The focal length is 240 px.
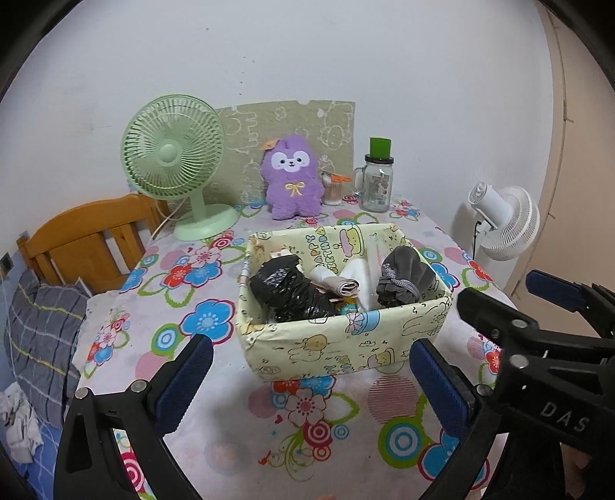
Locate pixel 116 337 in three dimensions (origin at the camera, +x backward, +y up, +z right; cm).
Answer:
(-26.5, -10.7, -30.1)

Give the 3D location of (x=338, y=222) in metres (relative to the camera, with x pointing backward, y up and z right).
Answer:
(-0.529, 0.105, 0.063)

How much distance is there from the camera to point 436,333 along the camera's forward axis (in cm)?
22.0

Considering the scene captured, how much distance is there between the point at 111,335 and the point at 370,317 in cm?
38.1

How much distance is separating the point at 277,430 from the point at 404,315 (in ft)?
0.529

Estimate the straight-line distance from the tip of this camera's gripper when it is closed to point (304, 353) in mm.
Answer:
74

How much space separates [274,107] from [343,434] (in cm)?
67.1

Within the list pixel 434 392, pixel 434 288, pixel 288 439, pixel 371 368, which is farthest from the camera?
pixel 371 368

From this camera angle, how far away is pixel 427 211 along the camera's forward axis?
0.757m

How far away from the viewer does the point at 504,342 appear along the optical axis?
6.8cm

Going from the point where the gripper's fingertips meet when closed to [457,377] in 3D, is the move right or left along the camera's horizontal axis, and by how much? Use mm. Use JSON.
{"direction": "right", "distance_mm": 58}

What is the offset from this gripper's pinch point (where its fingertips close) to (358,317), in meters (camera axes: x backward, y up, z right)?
(-0.048, -0.003, 0.038)

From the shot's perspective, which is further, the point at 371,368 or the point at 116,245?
the point at 116,245

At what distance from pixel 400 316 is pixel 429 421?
0.127m

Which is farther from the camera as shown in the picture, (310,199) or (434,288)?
(310,199)

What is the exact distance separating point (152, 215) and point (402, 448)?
0.753 metres

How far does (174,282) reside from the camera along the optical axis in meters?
0.373

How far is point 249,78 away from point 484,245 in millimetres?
888

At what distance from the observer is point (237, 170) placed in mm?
591

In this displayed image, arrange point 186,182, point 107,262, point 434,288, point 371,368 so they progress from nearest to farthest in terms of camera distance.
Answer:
point 434,288 → point 371,368 → point 186,182 → point 107,262

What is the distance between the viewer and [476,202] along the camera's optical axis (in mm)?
601

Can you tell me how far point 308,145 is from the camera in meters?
0.582

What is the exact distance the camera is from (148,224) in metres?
0.579

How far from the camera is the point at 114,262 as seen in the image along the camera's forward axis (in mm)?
655

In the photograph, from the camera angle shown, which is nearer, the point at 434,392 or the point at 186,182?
the point at 434,392

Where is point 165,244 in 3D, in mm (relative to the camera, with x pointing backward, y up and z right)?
(-485, 59, -344)

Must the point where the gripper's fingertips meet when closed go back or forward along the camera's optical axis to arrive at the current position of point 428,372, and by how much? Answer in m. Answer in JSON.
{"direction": "back", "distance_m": 0.042}
